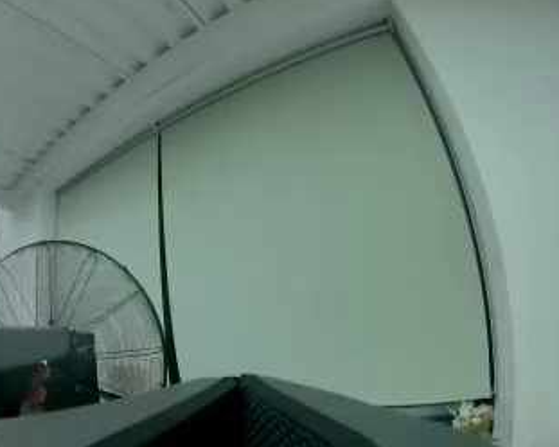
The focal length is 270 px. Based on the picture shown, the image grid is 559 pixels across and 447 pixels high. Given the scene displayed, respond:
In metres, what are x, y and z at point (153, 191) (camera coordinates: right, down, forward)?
(-1.012, -0.276, 2.049)

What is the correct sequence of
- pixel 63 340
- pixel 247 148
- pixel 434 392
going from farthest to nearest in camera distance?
1. pixel 247 148
2. pixel 434 392
3. pixel 63 340

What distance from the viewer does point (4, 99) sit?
1.710m

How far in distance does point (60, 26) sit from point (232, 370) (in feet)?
8.698

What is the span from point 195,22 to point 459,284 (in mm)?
2252

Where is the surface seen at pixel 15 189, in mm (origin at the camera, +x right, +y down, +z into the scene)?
(-4230, -652, 3181)

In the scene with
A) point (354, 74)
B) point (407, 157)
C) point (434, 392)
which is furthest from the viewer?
point (354, 74)

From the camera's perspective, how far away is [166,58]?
1861 mm

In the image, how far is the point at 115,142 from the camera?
234.7 centimetres

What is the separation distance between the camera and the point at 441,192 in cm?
121.3

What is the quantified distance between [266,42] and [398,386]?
6.709ft

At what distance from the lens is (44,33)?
132.0 centimetres

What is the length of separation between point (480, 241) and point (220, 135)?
1.653 meters

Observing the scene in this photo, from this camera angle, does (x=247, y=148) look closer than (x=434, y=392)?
No

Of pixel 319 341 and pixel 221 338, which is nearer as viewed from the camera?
pixel 319 341

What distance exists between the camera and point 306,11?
4.707 ft

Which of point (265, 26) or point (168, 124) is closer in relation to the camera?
point (265, 26)

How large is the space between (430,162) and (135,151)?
2.327 m

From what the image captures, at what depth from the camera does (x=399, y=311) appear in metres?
1.189

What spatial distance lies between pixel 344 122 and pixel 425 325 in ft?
3.623

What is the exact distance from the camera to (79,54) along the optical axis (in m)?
1.636

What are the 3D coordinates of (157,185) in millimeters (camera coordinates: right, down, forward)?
(-977, -318, 2043)

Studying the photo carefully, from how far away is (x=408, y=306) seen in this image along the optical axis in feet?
3.856
